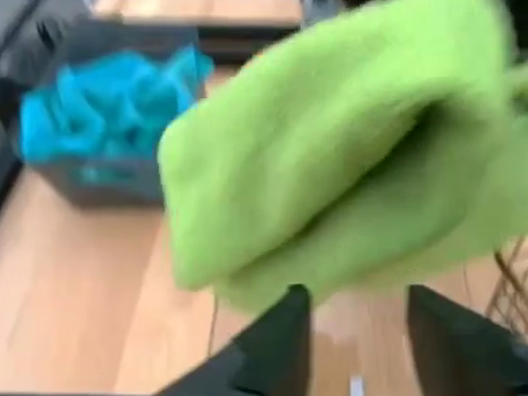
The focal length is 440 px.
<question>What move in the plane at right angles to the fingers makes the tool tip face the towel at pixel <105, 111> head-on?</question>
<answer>0.211 m left, 0.028 m up</answer>
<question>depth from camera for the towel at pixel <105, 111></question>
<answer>About 0.404 m</answer>
